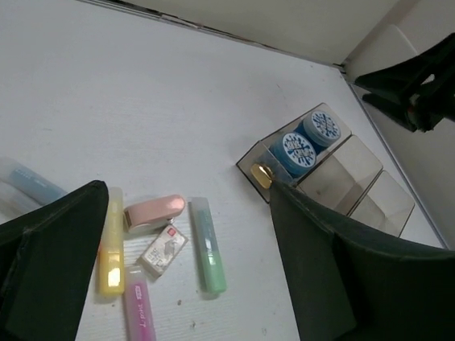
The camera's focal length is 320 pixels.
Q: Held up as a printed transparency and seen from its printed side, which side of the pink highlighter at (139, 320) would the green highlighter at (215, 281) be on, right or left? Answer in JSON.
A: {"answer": "right"}
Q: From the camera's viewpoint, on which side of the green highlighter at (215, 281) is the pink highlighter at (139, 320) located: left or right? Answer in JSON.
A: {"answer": "left"}
